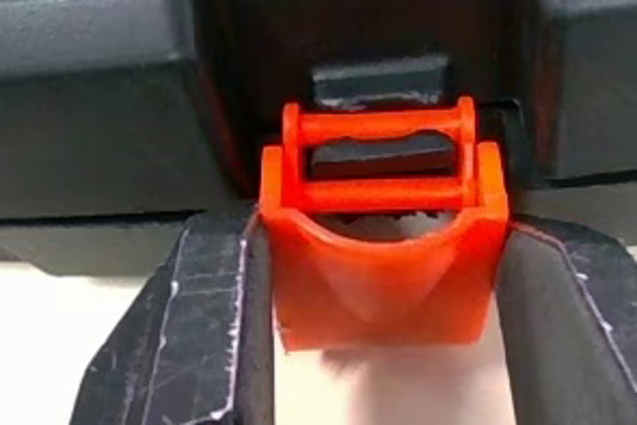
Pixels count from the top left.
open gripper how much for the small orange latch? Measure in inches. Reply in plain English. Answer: The span of the small orange latch from edge to edge is 1.1 inches.
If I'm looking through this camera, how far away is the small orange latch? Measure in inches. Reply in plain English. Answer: The estimated depth of the small orange latch from the camera is 4.1 inches.
